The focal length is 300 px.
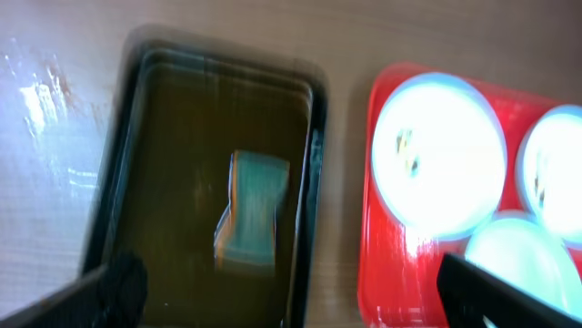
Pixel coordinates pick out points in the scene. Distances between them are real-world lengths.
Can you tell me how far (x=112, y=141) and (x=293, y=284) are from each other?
0.735 ft

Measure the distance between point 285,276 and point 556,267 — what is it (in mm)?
370

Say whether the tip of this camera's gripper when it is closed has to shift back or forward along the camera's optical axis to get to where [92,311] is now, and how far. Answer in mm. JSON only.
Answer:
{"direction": "back", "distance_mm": 24}

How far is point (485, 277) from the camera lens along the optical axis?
74 millimetres

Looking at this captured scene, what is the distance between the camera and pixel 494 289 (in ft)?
0.23

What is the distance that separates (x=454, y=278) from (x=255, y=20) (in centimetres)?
33.3

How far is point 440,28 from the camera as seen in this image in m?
0.41

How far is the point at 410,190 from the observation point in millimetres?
345

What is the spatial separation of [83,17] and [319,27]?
0.825ft

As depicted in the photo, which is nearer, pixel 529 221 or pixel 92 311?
pixel 92 311

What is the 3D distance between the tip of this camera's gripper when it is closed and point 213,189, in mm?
211

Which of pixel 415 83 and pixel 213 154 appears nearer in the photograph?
pixel 213 154

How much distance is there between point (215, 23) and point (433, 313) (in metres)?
0.41

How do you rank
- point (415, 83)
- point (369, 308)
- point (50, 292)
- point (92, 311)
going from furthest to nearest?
point (415, 83) > point (369, 308) > point (50, 292) > point (92, 311)

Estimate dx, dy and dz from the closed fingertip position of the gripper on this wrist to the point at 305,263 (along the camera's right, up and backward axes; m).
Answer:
(0.014, -0.067, -0.208)

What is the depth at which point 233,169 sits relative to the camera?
0.30 meters

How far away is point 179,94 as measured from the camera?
0.986ft

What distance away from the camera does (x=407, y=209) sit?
1.119ft

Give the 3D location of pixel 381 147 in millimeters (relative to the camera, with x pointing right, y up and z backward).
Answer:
(103, 21, -341)

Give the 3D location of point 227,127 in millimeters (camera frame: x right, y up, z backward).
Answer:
(-66, 39, -306)

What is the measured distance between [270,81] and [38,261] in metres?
0.27

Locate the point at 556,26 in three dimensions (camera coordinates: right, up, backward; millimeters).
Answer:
(428, 222, -472)

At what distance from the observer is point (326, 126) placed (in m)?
0.34

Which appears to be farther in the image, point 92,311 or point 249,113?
point 249,113

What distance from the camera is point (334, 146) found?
0.34 m

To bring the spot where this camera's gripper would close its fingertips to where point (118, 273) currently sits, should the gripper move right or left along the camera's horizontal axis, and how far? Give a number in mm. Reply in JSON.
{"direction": "left", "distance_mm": 47}

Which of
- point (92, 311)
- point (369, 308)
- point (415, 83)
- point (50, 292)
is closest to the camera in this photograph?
point (92, 311)
